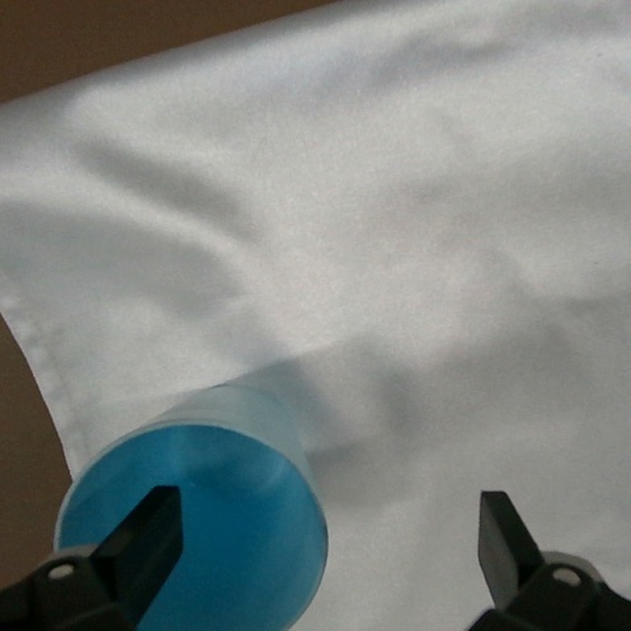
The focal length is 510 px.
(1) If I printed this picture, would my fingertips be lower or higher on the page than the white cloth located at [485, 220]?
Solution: lower
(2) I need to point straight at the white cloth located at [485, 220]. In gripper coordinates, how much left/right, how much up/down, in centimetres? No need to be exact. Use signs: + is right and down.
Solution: [6, -10]
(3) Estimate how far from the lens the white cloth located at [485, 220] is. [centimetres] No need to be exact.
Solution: 22
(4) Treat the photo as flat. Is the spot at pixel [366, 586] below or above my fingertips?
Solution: below
